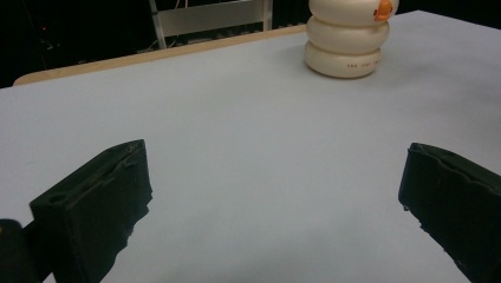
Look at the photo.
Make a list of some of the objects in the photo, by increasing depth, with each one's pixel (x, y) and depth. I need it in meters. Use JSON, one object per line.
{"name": "cream snowman-shaped bottle", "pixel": [345, 37], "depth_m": 0.299}
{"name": "white metal chair", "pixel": [175, 21], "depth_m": 1.601}

